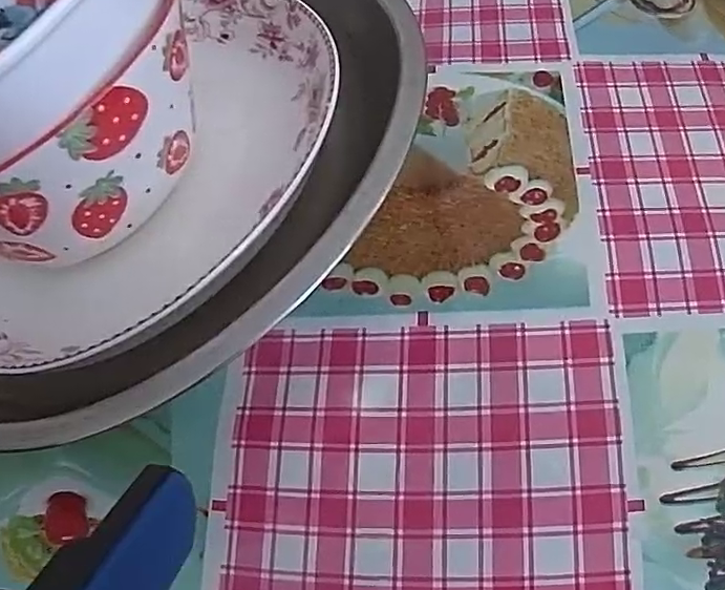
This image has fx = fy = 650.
Question: Work out how far the spot at (x=419, y=409) is from the camera's viewpoint. Answer in cm. Answer in JSON.
Answer: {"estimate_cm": 19.8}

Question: Work out how far the spot at (x=525, y=101) is from the camera's viewpoint. Answer in cm. Answer in JSON.
Answer: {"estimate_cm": 24.9}

Question: Work out how far the spot at (x=393, y=173) is from the camera's viewpoint. Answer in cm. Answer in JSON.
Answer: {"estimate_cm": 16.4}

Question: Work out how far the spot at (x=719, y=213) is from the camera's viewpoint. Answer in cm. Answer in JSON.
Answer: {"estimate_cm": 20.6}

